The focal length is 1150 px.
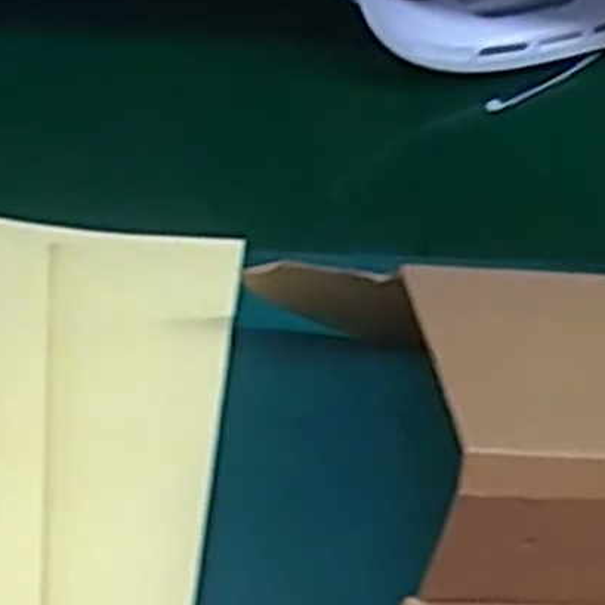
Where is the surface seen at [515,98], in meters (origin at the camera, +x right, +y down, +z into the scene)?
(0.100, -0.096, 0.541)

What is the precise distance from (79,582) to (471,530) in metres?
0.152

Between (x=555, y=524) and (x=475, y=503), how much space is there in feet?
0.078

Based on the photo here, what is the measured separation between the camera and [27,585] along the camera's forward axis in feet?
1.215

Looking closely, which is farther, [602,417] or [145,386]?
[145,386]

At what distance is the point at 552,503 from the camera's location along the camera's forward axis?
0.273 metres

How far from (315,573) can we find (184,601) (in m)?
0.051

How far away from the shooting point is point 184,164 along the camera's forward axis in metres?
0.647

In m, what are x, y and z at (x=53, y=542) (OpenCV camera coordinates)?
(-0.083, 0.080, 0.381)

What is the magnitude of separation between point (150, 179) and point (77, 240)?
0.680ft

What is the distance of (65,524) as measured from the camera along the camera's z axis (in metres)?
0.385

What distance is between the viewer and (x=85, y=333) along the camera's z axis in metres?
0.428

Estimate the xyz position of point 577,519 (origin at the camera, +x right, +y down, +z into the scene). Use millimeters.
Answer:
(65, 52, 277)

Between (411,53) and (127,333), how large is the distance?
0.188 meters

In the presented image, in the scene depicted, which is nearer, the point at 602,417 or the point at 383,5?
the point at 602,417

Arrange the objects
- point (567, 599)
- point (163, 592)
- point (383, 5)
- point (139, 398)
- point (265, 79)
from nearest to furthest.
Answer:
point (567, 599)
point (163, 592)
point (139, 398)
point (383, 5)
point (265, 79)

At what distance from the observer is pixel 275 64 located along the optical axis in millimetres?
600

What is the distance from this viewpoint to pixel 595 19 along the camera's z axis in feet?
1.805

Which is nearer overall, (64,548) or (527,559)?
(527,559)

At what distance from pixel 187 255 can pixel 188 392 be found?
0.062 meters

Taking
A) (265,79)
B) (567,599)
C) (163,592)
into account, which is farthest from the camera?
(265,79)

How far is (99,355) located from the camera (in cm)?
42.3

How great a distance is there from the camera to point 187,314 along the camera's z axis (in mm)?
433
